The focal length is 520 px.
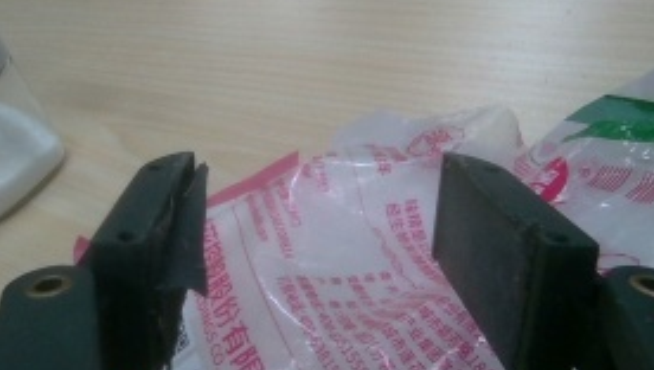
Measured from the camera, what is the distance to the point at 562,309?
7.5 cm

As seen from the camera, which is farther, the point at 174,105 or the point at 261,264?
the point at 174,105

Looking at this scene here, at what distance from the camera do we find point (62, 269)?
6.5 centimetres

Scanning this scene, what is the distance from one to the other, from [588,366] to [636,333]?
0.043ft

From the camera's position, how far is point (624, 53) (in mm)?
283

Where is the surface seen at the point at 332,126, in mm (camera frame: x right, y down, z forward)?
(2, -31, 273)

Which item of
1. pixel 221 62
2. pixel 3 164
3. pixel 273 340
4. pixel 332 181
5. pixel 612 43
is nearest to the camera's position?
pixel 273 340

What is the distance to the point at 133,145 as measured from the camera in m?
0.287

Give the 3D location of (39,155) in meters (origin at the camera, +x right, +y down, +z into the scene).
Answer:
(-0.157, -0.016, 0.264)

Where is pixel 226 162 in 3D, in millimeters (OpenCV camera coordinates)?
(-53, -12, 265)

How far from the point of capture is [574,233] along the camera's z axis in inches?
2.95

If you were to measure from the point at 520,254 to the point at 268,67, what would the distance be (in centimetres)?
27.2

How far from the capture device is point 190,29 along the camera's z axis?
385 millimetres

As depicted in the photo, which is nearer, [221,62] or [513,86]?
[513,86]

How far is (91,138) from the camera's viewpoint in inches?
11.75

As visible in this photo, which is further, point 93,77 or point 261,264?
point 93,77

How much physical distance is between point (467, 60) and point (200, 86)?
163 mm

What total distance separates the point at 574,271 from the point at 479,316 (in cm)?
2.0

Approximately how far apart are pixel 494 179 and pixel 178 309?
56mm

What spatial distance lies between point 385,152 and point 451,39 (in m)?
0.171

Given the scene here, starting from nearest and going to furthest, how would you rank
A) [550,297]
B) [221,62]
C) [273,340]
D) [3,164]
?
1. [550,297]
2. [273,340]
3. [3,164]
4. [221,62]

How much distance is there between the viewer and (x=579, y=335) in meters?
0.076

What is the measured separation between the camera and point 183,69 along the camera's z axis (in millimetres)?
342
